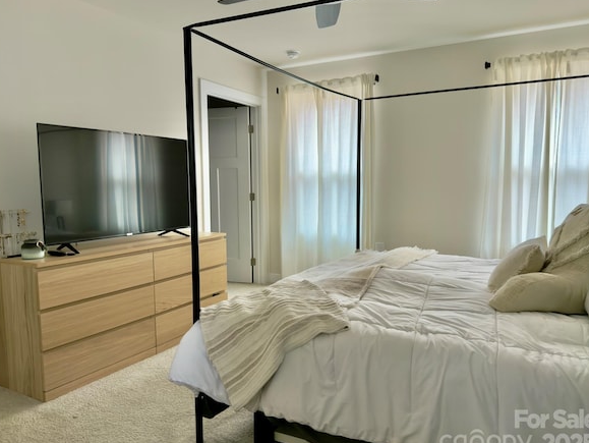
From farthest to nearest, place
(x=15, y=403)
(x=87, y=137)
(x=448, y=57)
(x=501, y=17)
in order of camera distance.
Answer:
(x=448, y=57) → (x=501, y=17) → (x=87, y=137) → (x=15, y=403)

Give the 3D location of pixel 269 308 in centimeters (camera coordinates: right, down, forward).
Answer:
(-11, 38, 185)

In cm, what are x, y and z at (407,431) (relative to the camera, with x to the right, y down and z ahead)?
(40, 74, 150)

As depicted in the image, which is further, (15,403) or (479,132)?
(479,132)

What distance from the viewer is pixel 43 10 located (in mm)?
2863

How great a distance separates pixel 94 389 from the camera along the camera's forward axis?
2.59m

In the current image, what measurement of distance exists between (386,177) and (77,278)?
10.2 ft

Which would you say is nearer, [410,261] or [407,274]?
[407,274]

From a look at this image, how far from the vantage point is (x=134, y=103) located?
352 cm

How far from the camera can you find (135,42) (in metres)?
3.52

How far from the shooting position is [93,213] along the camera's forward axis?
2.89m

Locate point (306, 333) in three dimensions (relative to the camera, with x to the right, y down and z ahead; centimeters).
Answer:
(5, 44, 169)

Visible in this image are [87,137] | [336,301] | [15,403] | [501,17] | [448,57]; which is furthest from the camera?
[448,57]

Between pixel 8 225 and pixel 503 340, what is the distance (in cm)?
285

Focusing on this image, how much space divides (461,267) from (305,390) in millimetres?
1684

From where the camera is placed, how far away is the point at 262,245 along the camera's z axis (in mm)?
5228

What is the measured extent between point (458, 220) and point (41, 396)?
3707 mm

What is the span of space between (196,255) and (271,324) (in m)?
0.50

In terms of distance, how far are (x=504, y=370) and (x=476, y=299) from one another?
68 centimetres

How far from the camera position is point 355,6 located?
329cm

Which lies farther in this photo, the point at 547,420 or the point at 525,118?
the point at 525,118

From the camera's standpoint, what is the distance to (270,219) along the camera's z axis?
5.22 m

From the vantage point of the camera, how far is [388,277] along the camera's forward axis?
2434 millimetres
